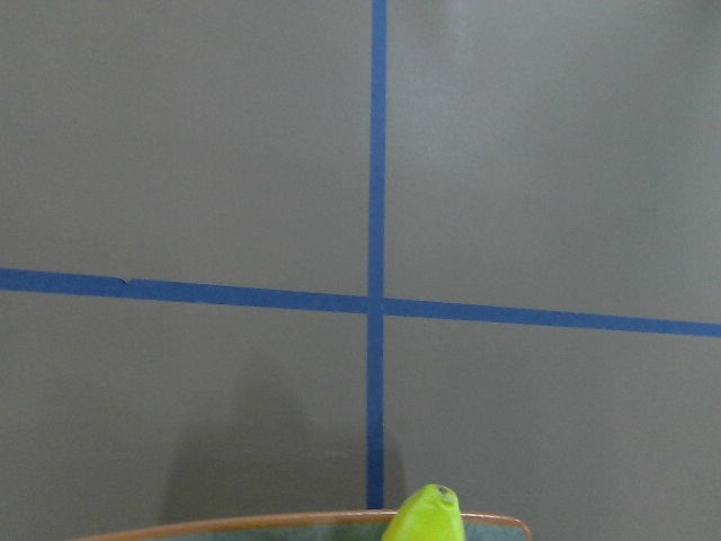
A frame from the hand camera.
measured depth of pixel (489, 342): 33 centimeters.
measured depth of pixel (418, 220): 33 centimeters.
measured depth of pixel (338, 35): 33 centimeters.
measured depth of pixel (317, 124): 31 centimeters.
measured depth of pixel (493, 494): 31 centimeters.
